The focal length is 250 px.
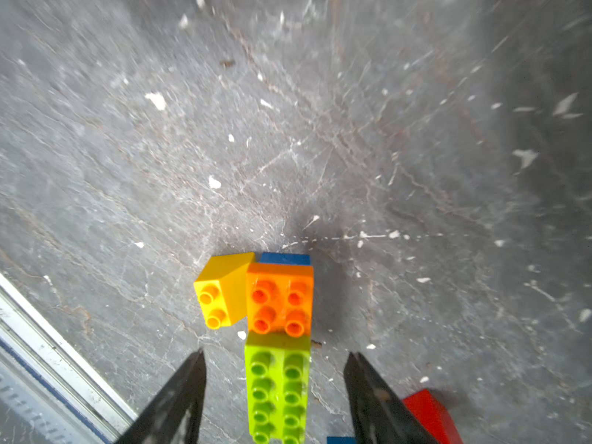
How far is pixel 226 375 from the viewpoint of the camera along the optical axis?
20.9 centimetres

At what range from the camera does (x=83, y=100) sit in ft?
0.444

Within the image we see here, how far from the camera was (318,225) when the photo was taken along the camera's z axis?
15.6 cm

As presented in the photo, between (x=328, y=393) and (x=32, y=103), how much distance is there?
27.9 centimetres

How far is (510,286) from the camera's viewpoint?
6.48 inches

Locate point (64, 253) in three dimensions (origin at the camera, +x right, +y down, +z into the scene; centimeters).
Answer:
(-17.3, 2.2, 17.4)

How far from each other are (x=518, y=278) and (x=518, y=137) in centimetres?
8.1

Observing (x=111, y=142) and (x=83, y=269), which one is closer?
(x=111, y=142)

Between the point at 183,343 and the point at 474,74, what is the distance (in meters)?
0.249

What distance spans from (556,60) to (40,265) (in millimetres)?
336

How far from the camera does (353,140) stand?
0.137 meters

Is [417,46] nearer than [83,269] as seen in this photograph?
Yes

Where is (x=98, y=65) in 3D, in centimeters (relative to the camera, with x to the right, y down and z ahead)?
(-10.8, -8.0, 12.9)

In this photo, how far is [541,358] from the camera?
0.602 feet

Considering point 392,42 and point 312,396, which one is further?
point 312,396

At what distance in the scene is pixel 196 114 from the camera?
13.6cm

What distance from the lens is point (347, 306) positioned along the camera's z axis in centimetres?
17.7

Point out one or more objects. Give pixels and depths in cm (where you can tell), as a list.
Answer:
- orange brick [279,302]: 11.9 cm
- yellow sloped brick [224,288]: 14.4 cm
- lime brick [277,389]: 12.6 cm
- blue brick [285,258]
